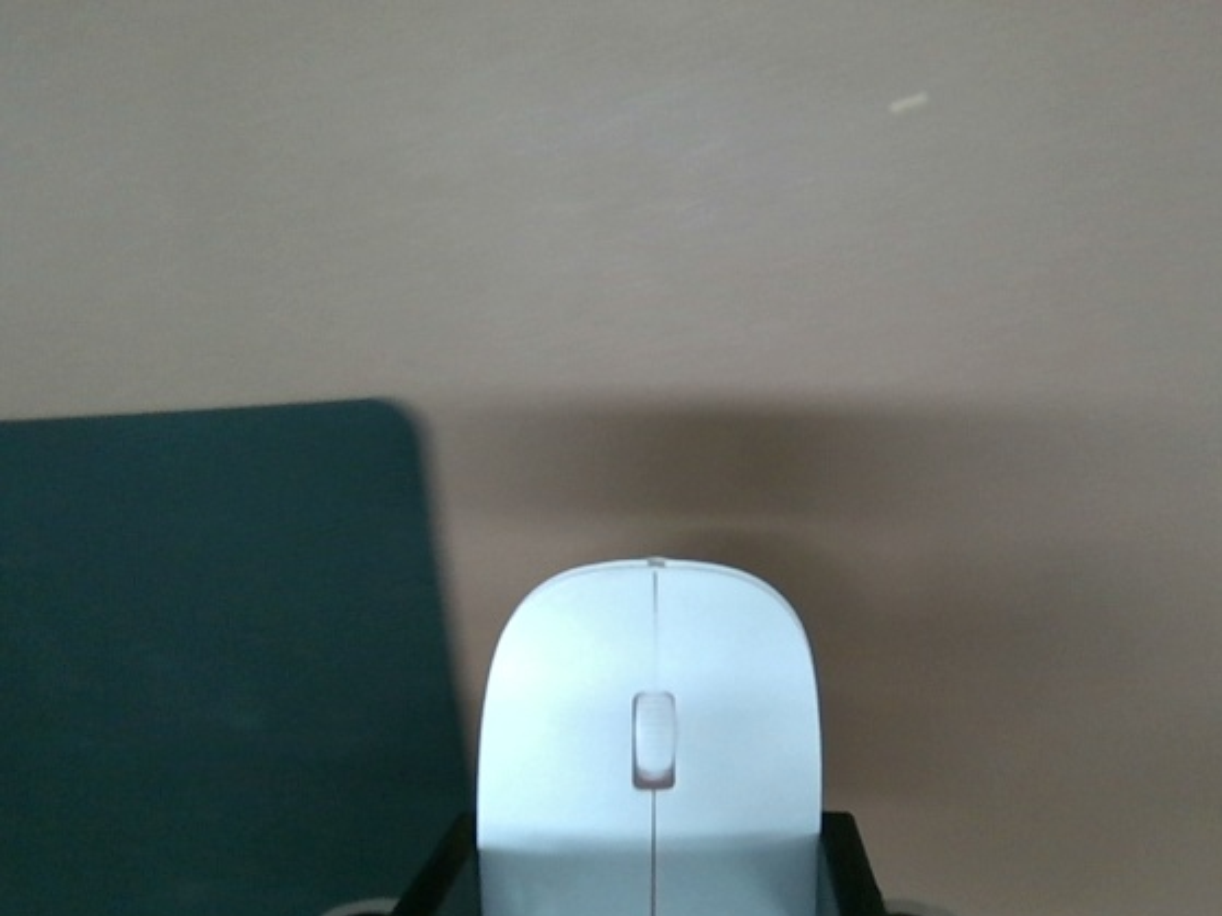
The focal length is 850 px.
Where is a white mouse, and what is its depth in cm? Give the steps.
Position in the image: (648, 777)
Endpoints: (477, 803), (820, 803)
Apparent size = 820 - 477 = 343 px
Physical size ≈ 5.8 cm
Distance from the camera = focal length · physical size / apparent size = 850 · 5.8 / 343 = 14.4 cm
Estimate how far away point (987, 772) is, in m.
0.24
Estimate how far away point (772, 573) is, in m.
0.23
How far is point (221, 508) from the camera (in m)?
0.23
